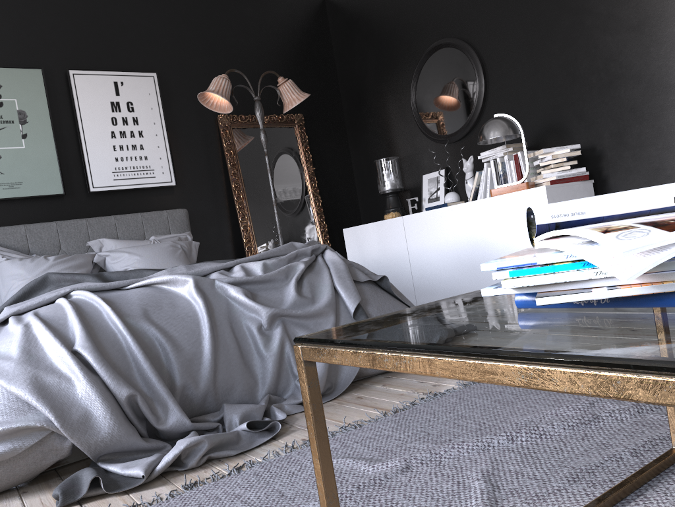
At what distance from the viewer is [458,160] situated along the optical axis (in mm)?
5362

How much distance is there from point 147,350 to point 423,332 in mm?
1971

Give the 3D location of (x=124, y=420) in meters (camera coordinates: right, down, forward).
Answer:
(-0.80, 0.58, 2.21)

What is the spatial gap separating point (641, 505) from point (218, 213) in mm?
4886

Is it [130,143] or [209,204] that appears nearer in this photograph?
[130,143]

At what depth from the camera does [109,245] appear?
4851mm

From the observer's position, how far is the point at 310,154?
6.37 metres

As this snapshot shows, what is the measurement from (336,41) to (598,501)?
20.0ft

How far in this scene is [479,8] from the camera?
16.1 feet

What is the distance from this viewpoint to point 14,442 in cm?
211

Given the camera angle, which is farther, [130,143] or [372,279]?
[130,143]

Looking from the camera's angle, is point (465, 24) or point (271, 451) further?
point (465, 24)

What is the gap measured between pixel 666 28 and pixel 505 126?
44.6 inches

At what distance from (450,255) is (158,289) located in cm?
261

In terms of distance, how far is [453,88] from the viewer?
5.24 meters

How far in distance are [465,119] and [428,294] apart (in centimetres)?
159

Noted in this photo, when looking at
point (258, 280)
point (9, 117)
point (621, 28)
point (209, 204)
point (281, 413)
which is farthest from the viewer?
point (209, 204)

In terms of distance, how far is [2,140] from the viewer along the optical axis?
4684 millimetres

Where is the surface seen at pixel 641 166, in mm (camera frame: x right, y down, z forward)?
(2087, -676, 4018)

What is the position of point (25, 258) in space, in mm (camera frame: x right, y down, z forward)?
(-2306, -50, 4318)

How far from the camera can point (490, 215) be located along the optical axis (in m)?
4.32

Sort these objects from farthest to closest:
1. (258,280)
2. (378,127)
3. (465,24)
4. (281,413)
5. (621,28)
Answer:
(378,127), (465,24), (621,28), (258,280), (281,413)

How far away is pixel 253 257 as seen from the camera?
3253mm
